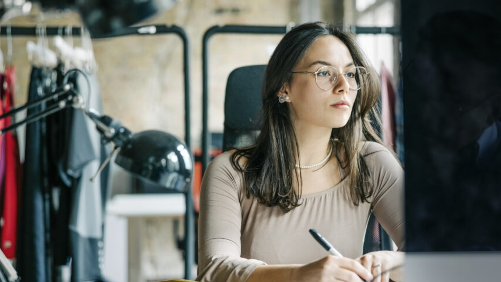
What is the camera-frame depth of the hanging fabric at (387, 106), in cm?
248.6
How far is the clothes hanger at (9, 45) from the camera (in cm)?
202.9
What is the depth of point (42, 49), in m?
2.57
